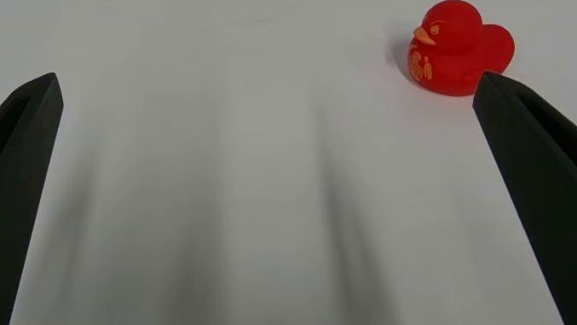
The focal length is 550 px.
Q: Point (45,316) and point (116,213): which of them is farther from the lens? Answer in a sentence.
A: When point (45,316) and point (116,213) are compared by camera distance, the farther is point (116,213).
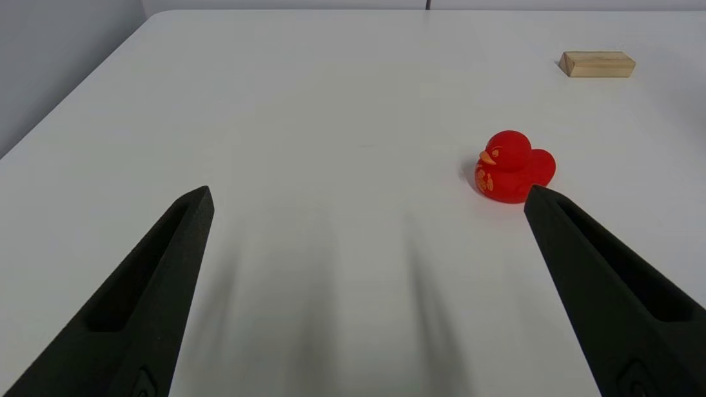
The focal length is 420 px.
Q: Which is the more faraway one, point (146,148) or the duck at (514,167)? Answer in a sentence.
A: In this photo, of point (146,148) and the duck at (514,167), the more distant one is point (146,148).
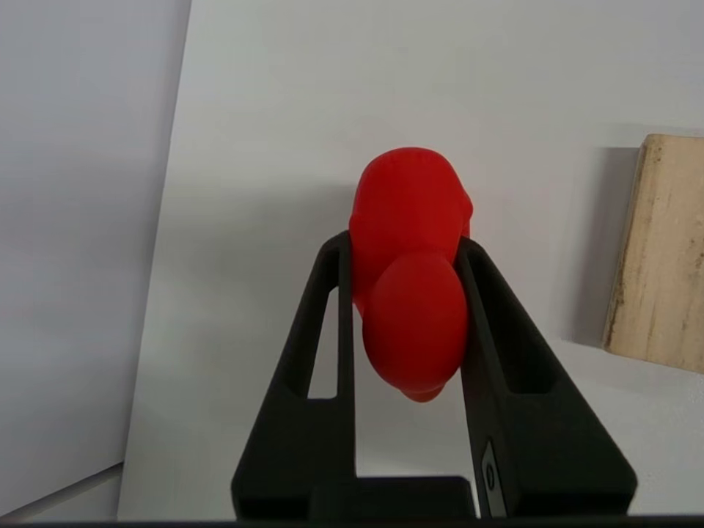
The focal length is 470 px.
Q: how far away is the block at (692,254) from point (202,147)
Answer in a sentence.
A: Between point (202,147) and the block at (692,254), the distance is 18.7 centimeters.
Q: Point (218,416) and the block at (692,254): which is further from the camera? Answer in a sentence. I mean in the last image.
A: In terms of distance to the camera, between point (218,416) and the block at (692,254) the larger belongs to point (218,416).
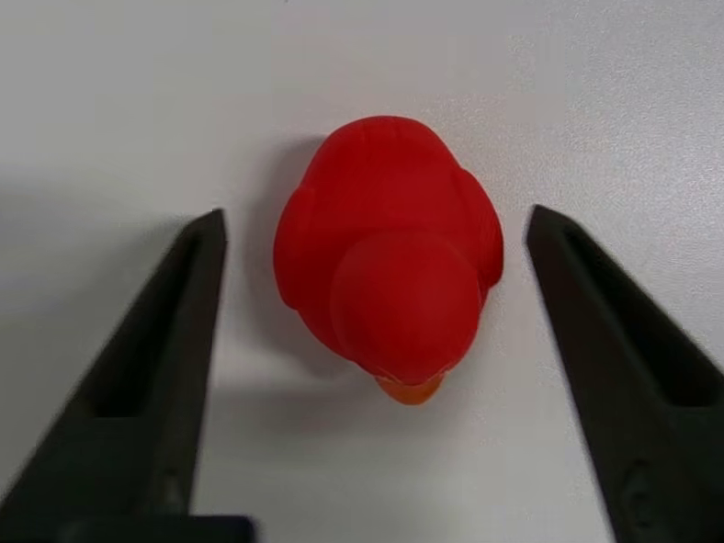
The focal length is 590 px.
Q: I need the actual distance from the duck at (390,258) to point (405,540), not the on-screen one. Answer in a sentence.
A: The estimated distance from point (405,540) to the duck at (390,258) is 7.8 centimeters.
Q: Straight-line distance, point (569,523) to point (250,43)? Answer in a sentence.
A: The direct distance between point (569,523) and point (250,43) works out to 13.3 centimeters.
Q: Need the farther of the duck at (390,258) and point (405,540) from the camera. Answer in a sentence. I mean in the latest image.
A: Of the duck at (390,258) and point (405,540), the more remote from the camera is point (405,540).
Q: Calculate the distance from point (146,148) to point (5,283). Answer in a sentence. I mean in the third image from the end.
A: The segment joining point (146,148) and point (5,283) has a length of 13.5 centimeters.
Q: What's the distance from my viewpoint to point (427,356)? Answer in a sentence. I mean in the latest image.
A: Point (427,356) has a depth from the camera of 9.7 centimeters.
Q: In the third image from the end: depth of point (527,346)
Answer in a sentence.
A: The distance from the camera to point (527,346) is 19.4 centimeters.
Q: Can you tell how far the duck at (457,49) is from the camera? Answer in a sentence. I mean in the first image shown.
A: The depth at the duck at (457,49) is 26.0 centimeters.
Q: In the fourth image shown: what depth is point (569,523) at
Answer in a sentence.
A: The picture puts point (569,523) at a depth of 14.2 centimeters.
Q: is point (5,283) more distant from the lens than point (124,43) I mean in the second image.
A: Nope.
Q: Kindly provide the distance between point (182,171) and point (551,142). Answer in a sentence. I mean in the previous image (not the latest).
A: The distance separating point (182,171) and point (551,142) is roughly 15.5 centimeters.
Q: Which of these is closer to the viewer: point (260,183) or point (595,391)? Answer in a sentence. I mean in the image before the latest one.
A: Between point (260,183) and point (595,391), the one more in the foreground is point (595,391).
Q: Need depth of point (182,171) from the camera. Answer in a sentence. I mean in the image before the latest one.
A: The depth of point (182,171) is 21.6 centimeters.
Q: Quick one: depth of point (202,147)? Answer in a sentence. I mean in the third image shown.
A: Point (202,147) sits 21.2 centimeters from the camera.
